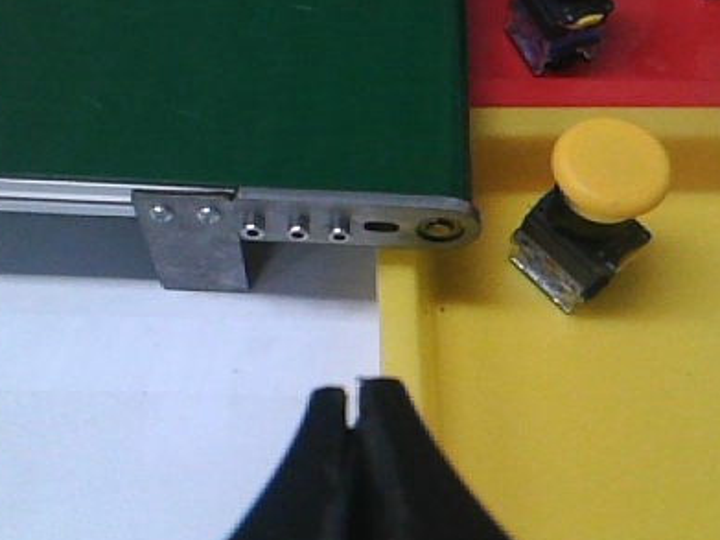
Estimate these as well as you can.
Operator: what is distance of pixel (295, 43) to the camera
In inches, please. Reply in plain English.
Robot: The distance between the lens and pixel (295, 43) is 12.5 in.
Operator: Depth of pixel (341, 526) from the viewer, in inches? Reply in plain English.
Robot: Relative to the camera, pixel (341, 526) sits at a depth of 3.3 in.
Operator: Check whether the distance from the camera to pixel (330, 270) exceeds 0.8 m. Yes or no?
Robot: no
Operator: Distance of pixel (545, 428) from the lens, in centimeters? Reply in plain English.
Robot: Relative to the camera, pixel (545, 428) sits at a depth of 32.8 cm.
